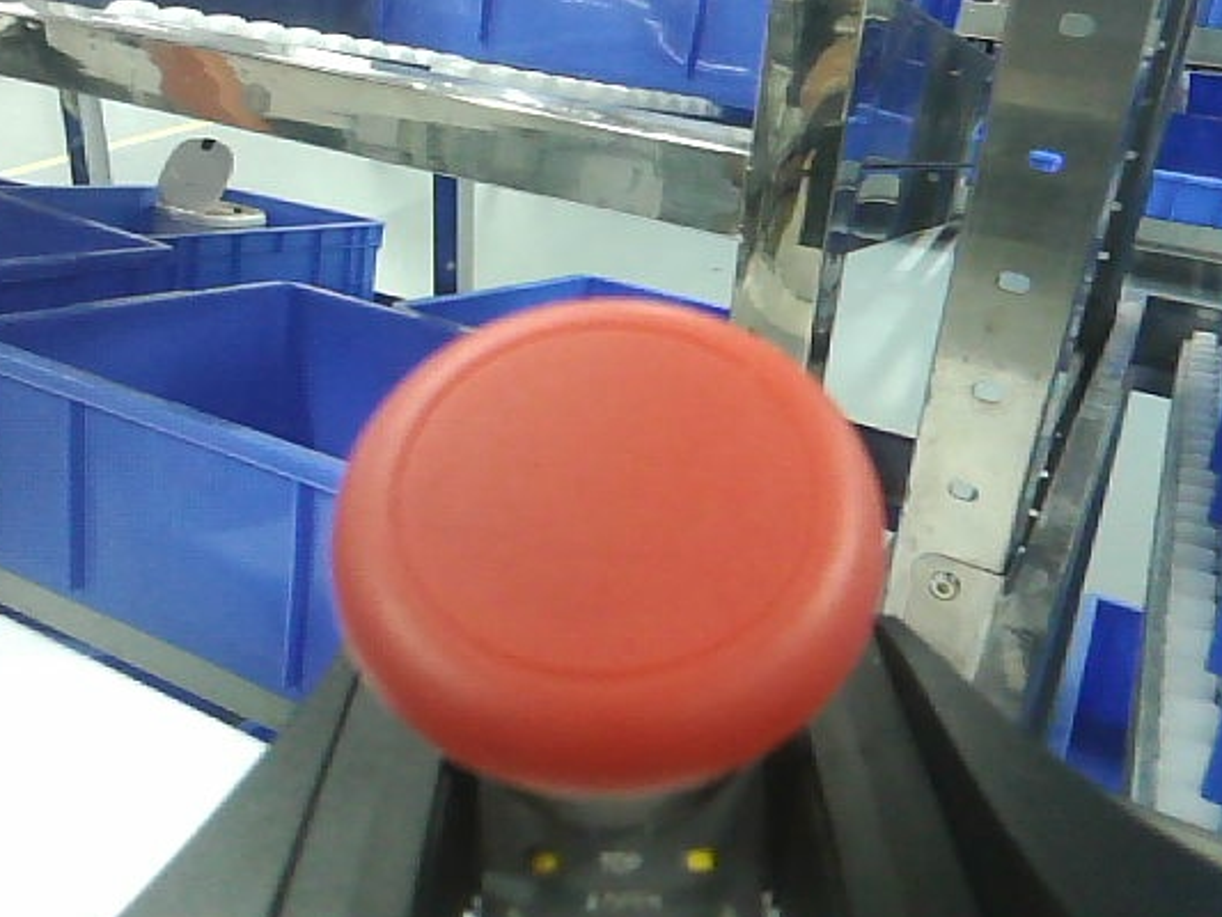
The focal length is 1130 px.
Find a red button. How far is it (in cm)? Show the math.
Position in the image: (613, 516)
Edges: (335, 546), (881, 546)
Size in the image = 881 − 335 = 546 px
Real size ≈ 3.7 cm
Distance = focal length × real size / size in the image = 1130 × 3.7 / 546 = 7.7 cm
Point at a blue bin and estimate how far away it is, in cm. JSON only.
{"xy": [159, 441], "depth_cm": 68.0}
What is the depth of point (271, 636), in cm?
68.5
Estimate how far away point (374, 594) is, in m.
0.07
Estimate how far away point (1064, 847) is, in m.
0.07
